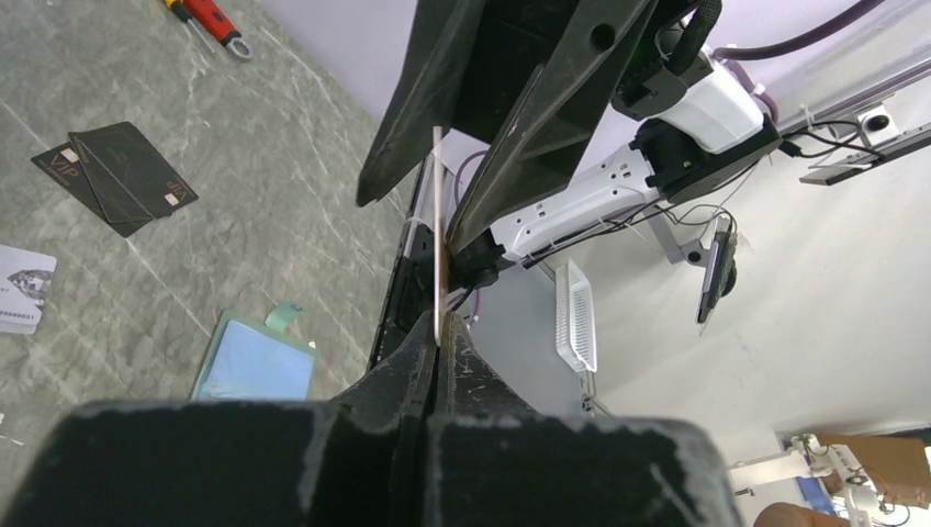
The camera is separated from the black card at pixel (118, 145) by 42.0 centimeters.
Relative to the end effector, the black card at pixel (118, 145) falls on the left.
